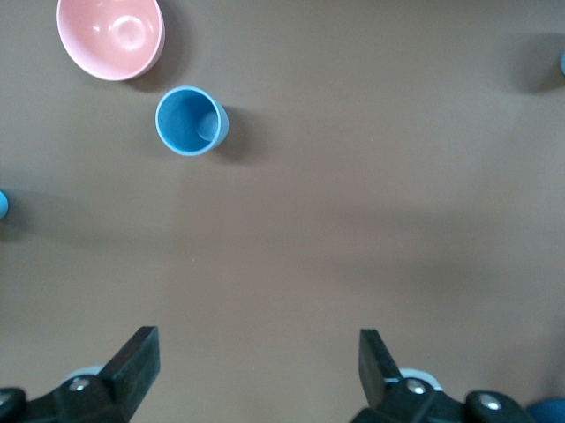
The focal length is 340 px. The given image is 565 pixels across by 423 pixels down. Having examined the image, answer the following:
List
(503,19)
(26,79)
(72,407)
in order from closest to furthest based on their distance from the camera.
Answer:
(72,407), (503,19), (26,79)

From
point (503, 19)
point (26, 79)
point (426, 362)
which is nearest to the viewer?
point (503, 19)

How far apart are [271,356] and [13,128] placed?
1.810 feet

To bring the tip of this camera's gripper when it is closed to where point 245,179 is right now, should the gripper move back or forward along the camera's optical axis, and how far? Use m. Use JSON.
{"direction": "forward", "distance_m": 0.359}

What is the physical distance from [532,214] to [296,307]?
1.293 ft

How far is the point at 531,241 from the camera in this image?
525 millimetres

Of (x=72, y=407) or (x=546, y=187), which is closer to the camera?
(x=72, y=407)

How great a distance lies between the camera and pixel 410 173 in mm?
510

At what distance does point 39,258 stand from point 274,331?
0.414 metres

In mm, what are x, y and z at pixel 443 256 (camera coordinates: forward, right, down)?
(537, 250, 68)

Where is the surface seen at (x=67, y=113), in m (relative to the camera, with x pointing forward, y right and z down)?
(0.511, -0.328, -0.151)

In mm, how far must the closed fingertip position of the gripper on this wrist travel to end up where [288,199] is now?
372

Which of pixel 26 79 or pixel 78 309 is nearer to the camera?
pixel 26 79

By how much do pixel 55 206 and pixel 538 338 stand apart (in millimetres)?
822

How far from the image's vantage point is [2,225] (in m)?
0.557

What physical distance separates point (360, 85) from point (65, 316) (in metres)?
0.620

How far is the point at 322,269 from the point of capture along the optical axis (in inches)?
21.66

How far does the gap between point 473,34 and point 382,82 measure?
0.135 m

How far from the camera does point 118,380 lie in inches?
4.50

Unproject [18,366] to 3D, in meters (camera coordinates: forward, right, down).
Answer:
(0.620, -0.486, 0.281)

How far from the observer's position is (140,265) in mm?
563

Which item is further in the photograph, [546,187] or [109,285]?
[109,285]

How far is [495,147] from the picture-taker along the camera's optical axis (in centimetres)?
49.6

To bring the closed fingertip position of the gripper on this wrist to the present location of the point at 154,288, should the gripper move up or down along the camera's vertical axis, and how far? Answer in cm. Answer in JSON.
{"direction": "down", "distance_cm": 6.8}

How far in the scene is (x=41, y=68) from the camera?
1.634 ft

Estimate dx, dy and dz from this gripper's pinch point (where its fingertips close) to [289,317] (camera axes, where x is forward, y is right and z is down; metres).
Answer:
(0.409, 0.018, 0.116)

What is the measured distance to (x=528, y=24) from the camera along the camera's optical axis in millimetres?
459
